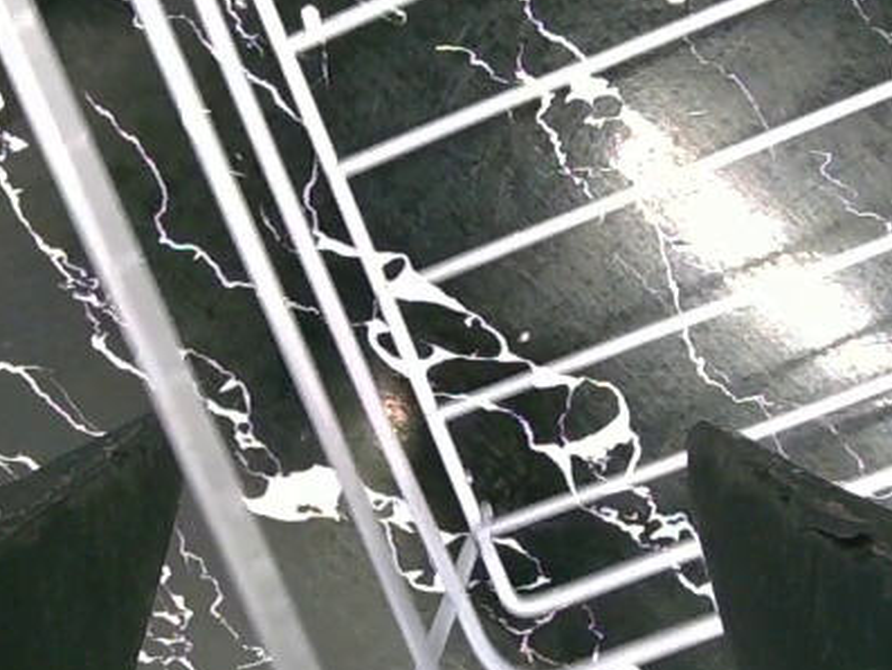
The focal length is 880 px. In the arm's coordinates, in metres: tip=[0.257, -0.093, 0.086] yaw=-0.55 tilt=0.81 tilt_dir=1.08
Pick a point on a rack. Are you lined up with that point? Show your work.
Rack: at (102, 201)
Spot straight below the gripper: (460, 388)
Error right in the image: about -0.093 m
Error up in the image: about 0.048 m
Image right, in the arm's axes = (cos(yaw), sin(yaw)) = (cos(-0.55), sin(-0.55)) = (0.853, -0.523)
Image up, in the arm's axes = (-sin(yaw), cos(yaw)) = (0.523, 0.853)
Move = error right * image right + error up * image up = -0.093 * (0.853, -0.523) + 0.048 * (0.523, 0.853) = (-0.054, 0.090) m
Goal = tip + move = (0.257, -0.093) + (-0.054, 0.090) = (0.203, -0.003) m
Distance to move = sqrt((-0.054)^2 + 0.090^2) = 0.105 m
Lined up (within 0.02 m)? 0.105 >= 0.02, so no
